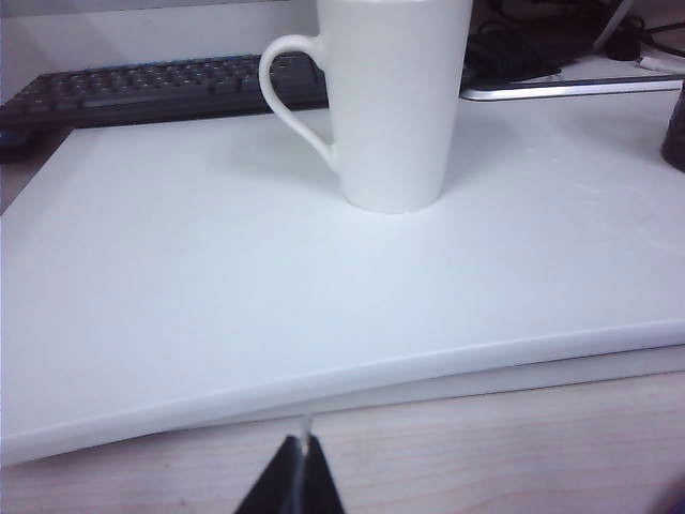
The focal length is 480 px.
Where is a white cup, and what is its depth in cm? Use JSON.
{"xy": [383, 102], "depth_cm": 26.5}
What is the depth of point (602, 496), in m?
0.208
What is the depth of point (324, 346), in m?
0.223
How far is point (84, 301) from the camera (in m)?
0.253
